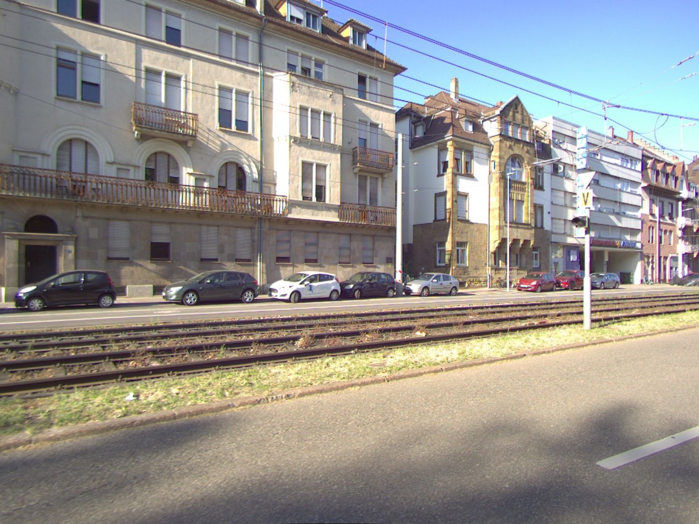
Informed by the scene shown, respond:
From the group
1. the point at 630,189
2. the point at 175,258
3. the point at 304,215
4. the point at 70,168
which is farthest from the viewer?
the point at 630,189

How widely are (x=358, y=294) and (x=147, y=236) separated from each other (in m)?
11.5

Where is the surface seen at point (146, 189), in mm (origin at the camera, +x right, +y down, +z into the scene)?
(-10552, -3618, 21942)

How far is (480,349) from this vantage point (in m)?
7.15

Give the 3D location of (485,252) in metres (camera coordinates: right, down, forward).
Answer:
(11.65, -0.80, 37.38)

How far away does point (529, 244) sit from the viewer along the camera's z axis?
136 ft

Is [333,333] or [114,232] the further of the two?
[114,232]

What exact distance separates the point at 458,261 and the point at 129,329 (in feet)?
97.6

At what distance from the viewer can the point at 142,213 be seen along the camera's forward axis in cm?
2147

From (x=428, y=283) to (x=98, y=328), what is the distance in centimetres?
2074

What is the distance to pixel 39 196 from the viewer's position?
18.9 m

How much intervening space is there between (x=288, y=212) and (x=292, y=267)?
3.30m

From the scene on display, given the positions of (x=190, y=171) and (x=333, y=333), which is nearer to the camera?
(x=333, y=333)

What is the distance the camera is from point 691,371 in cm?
644

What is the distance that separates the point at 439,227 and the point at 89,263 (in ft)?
83.1

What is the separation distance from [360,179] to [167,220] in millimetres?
13231

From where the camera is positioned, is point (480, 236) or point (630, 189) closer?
point (480, 236)

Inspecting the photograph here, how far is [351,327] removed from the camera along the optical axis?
9.90 metres

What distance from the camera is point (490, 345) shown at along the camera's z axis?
761 centimetres

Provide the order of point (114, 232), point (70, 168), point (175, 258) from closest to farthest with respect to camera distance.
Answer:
1. point (70, 168)
2. point (114, 232)
3. point (175, 258)

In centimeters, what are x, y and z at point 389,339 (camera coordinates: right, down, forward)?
(77, 148, 853)

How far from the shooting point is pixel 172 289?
1826 centimetres

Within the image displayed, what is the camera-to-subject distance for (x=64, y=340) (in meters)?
7.85
